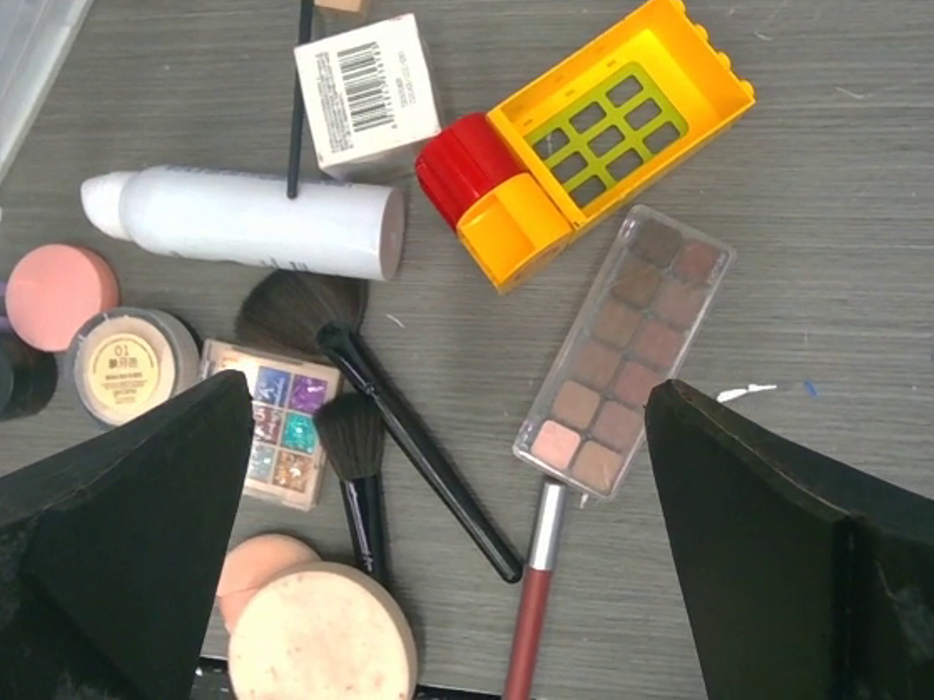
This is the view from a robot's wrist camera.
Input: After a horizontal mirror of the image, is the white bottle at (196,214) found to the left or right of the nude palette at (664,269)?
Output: right
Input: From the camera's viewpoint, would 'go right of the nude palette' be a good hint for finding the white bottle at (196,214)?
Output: no
